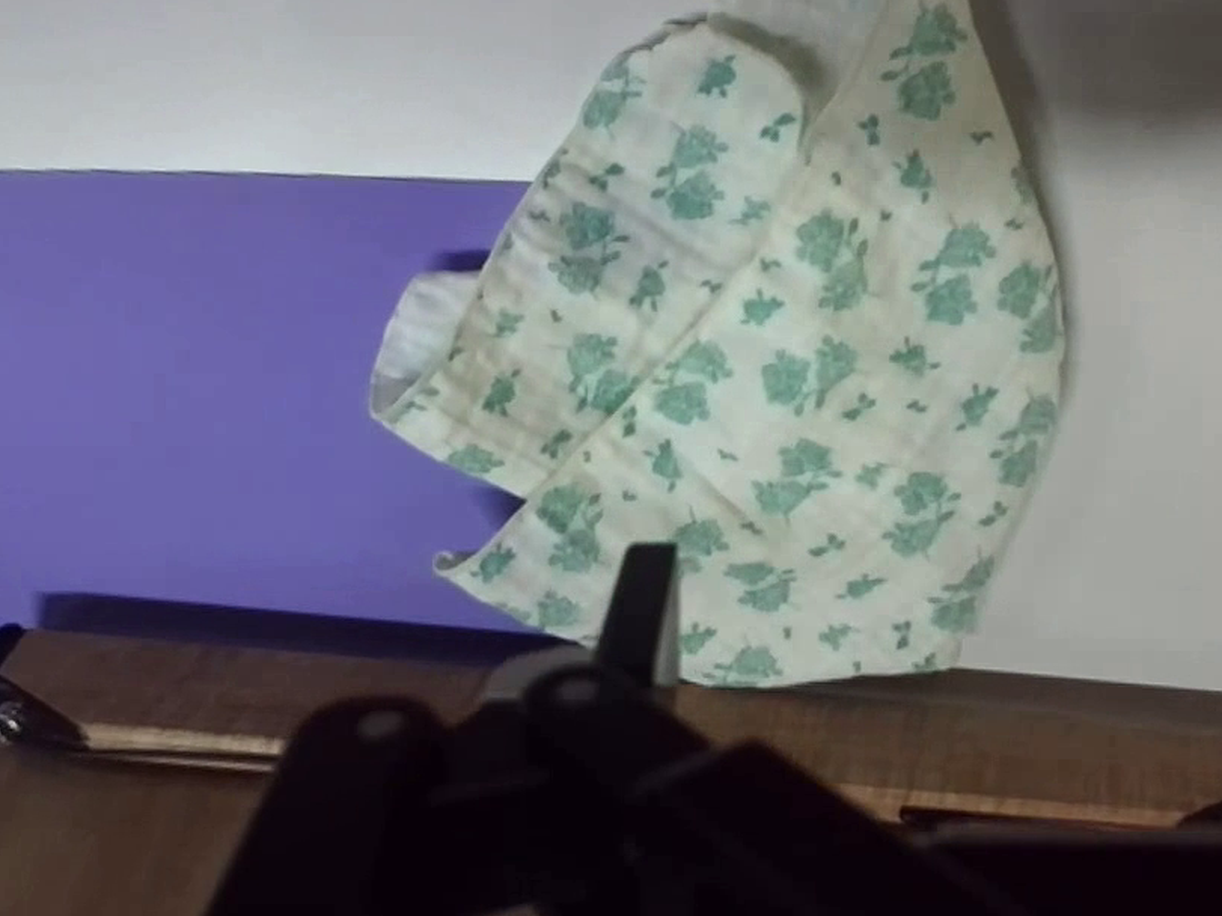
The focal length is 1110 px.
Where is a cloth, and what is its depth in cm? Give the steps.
Pixel: (745, 369)
Endpoints: (529, 191), (1057, 402)
Apparent size = √((1057 - 529)² + (402 - 191)²) = 569 px
Actual size ≈ 15.8 cm
Depth = focal length × actual size / apparent size = 1110 × 15.8 / 569 = 30.8 cm
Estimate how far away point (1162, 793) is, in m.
0.34
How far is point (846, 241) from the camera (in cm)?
28.7
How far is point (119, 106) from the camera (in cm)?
30.0
